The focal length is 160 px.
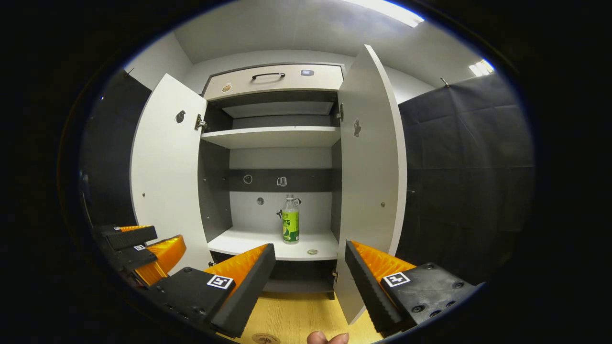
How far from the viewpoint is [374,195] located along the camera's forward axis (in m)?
0.239

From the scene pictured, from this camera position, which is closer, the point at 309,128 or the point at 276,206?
the point at 309,128

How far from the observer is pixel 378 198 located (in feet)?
0.725

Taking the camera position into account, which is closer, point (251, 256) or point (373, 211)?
point (251, 256)

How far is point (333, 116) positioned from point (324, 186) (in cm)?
36.9

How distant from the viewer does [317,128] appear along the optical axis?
436 mm

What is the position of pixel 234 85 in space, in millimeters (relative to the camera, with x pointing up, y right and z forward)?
(352, -249, 397)

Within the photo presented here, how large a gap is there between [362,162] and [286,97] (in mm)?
383

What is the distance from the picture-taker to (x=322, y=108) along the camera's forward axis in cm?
60.2

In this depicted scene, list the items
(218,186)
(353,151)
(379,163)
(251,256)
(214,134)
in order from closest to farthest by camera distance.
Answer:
(251,256), (379,163), (353,151), (214,134), (218,186)

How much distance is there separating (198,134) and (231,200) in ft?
1.419

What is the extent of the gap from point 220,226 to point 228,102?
0.570 m

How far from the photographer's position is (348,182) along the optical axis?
38.0cm

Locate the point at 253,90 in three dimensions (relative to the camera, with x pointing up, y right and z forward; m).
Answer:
(0.312, -0.172, 0.404)

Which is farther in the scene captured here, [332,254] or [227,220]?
[227,220]

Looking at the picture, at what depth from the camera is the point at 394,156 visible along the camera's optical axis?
0.178 m

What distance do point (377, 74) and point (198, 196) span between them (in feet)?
1.888

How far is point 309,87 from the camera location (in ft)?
1.357

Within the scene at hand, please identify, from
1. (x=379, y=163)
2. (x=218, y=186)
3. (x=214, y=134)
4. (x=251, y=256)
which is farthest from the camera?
(x=218, y=186)

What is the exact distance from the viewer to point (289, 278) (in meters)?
0.548

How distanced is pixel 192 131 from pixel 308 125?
1.709ft

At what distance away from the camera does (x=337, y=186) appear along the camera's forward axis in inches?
22.23

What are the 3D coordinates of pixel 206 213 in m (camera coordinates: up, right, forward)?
(-0.155, -0.362, 0.451)
